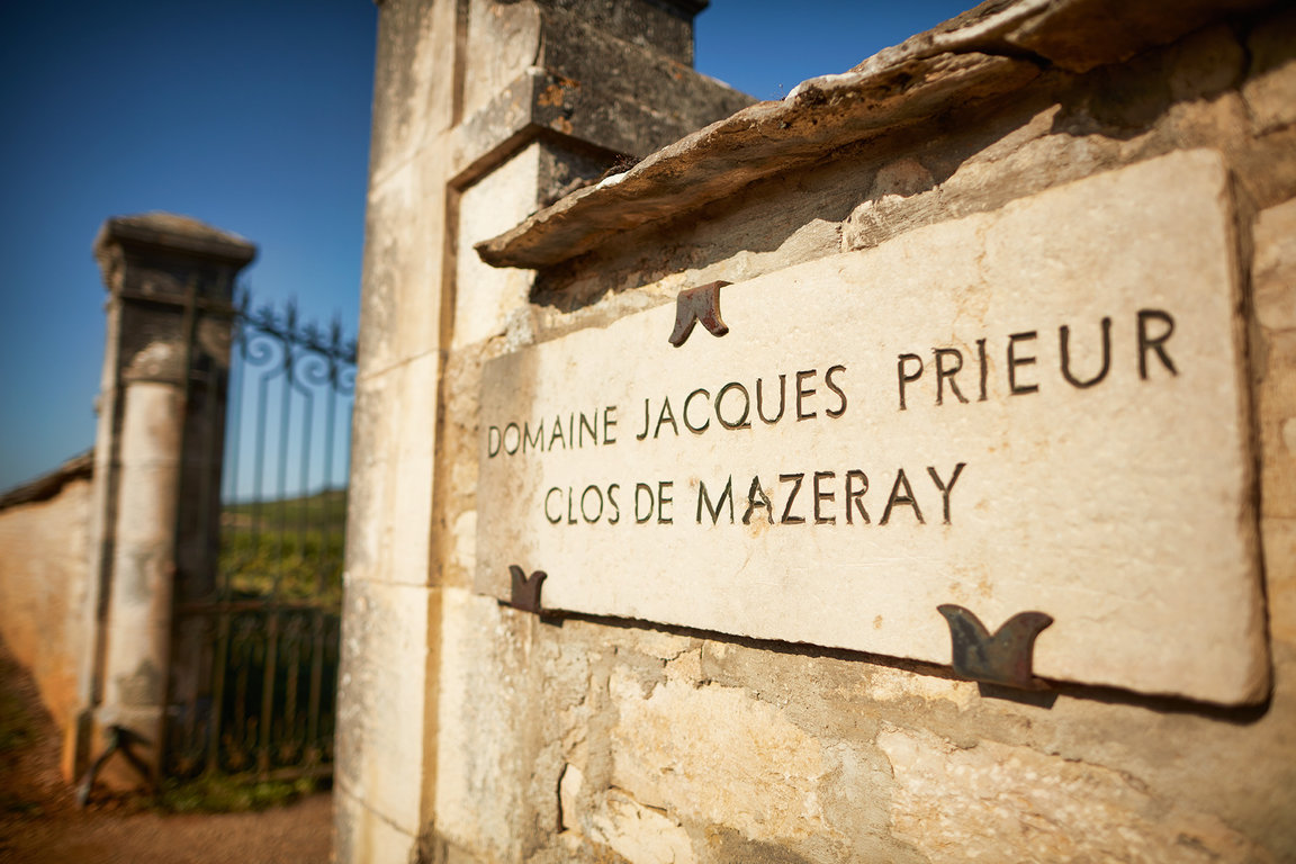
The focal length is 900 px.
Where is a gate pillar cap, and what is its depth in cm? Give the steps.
Position in the image: (173, 239)
Edge pixels: (99, 230), (255, 248)
Size in pixels = √((255 - 99)² + (248 - 230)²) = 157 px
True size ≈ 71.5 cm
Distance = focal length · true size / size in pixels = 900 · 71.5 / 157 = 409.9 cm
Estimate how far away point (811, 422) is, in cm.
153.8
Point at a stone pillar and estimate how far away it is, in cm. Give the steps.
Position in the image: (153, 469)
Edge pixels: (118, 784), (180, 216)
Size in pixels = √((180 - 118)² + (784 - 216)²) = 571 px
True size ≈ 249.8 cm
Distance = focal length · true size / size in pixels = 900 · 249.8 / 571 = 393.7 cm
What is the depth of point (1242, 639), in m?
1.196
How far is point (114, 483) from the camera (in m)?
3.868
